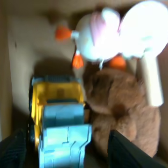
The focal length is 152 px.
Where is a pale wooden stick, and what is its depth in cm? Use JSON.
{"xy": [150, 81], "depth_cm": 14.7}
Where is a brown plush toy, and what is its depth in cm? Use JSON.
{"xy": [126, 105], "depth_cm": 14.6}
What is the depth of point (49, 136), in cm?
12.4
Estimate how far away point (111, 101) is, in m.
0.150
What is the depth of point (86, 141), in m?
0.131
